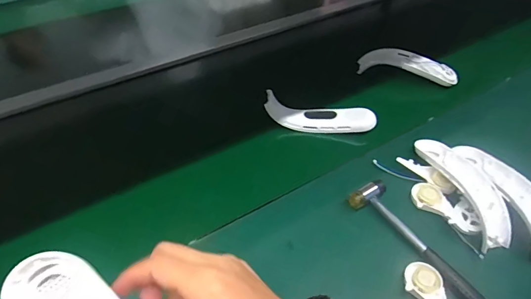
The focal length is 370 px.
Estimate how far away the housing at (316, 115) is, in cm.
64.9
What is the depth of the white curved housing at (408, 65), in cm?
76.0
